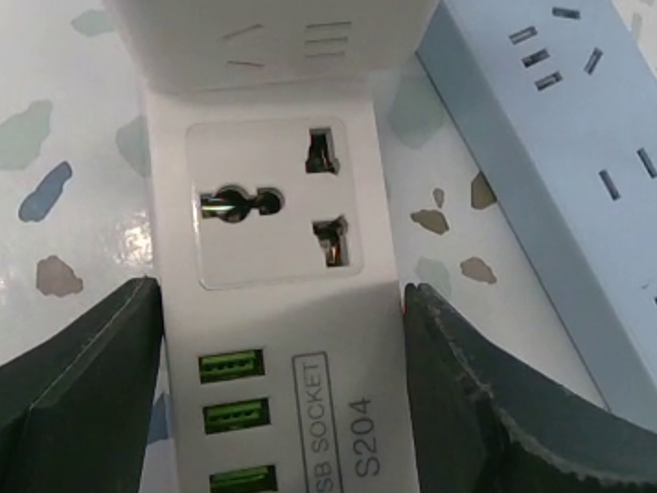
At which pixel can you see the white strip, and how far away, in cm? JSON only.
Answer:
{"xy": [273, 339], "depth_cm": 13.8}

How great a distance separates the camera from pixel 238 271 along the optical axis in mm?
138

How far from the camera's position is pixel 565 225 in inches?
6.61

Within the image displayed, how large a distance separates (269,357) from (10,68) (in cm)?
9.5

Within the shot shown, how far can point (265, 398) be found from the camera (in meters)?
0.137

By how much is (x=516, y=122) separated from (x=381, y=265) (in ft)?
0.175

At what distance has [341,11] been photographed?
11.0 cm

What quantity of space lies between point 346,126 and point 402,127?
0.051m

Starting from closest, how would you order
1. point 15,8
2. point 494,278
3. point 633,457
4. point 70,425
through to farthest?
1. point 633,457
2. point 70,425
3. point 15,8
4. point 494,278

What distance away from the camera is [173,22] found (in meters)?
0.106

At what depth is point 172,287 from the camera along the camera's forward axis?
0.136 metres

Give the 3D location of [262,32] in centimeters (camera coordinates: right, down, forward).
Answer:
(-1.1, -3.4, 11.2)

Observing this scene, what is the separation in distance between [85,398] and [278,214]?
0.054 metres

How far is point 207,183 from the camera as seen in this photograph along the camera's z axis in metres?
0.137

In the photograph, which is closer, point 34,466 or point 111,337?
point 34,466

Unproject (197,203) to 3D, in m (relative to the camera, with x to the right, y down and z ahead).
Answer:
(-0.025, -0.008, 0.137)

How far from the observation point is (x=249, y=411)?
0.137m

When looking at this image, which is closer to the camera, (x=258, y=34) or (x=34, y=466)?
(x=34, y=466)
